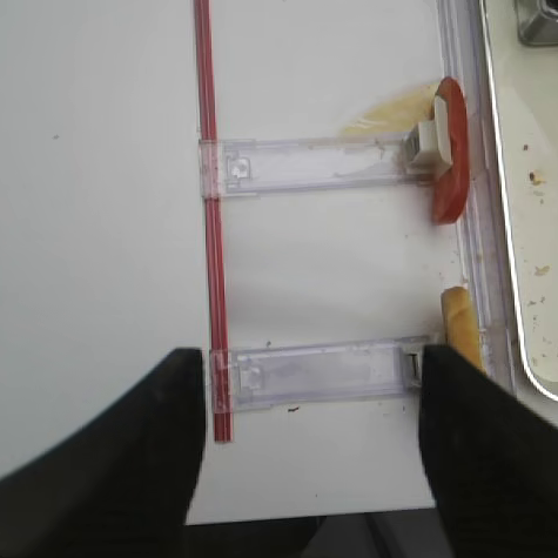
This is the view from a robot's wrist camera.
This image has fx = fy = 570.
- the tomato slice near (452, 187) lateral offset: 8.4cm to the right.
